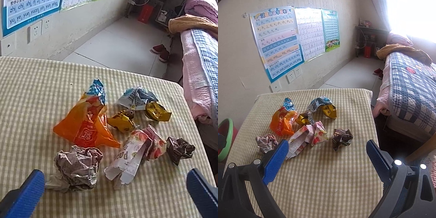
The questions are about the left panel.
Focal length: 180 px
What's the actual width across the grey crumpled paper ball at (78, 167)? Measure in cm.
6.1 cm
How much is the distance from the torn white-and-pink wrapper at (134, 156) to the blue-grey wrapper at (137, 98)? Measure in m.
0.144 m
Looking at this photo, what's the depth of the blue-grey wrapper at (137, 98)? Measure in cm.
37.4 cm
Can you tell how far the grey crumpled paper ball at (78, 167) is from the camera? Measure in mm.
225 mm
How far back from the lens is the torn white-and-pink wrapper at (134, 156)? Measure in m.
0.278 m
